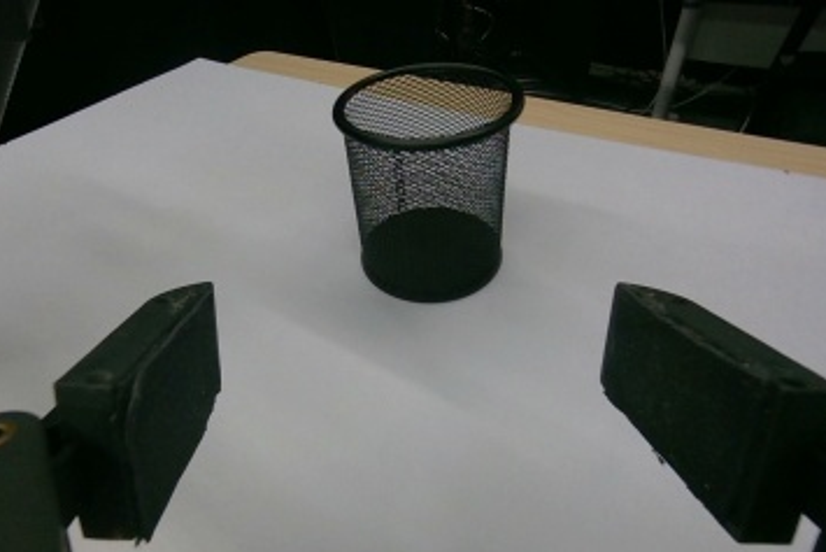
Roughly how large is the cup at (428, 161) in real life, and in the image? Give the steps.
True size ≈ 12.7 cm
Opposite edges: (428, 64), (428, 301)
Apparent size = 301 − 64 = 237 px
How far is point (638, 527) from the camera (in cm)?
18.3
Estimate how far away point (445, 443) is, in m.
0.215
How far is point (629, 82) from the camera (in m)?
1.840
